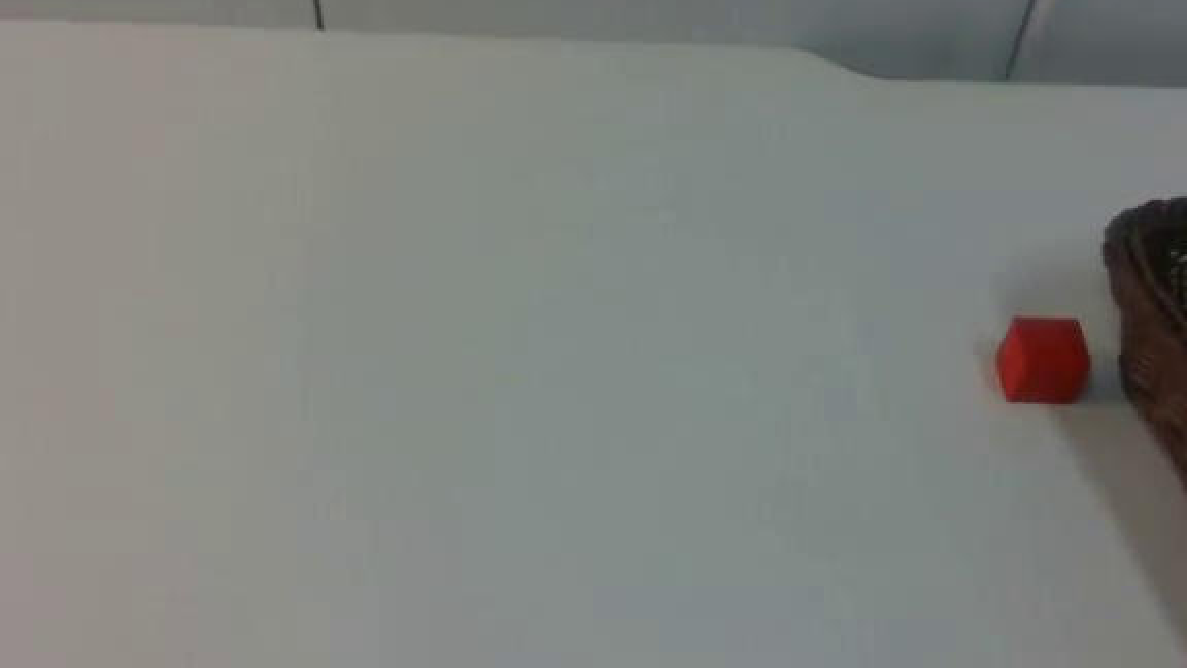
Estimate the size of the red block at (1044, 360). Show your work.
Actual size ≈ 3.8 cm
Edges: (998, 360), (1089, 360)
Apparent size = 1089 − 998 = 91 px
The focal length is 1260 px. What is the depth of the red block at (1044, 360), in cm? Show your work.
Distance from the camera = focal length × actual size ÷ apparent size = 1260 × 3.8 ÷ 91 = 52.6 cm
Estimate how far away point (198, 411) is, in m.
0.522
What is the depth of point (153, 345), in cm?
54.4
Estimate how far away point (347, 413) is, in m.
0.528
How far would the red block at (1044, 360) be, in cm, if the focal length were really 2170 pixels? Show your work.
Distance from the camera = focal length × actual size ÷ apparent size = 2170 × 3.8 ÷ 91 = 90.6 cm
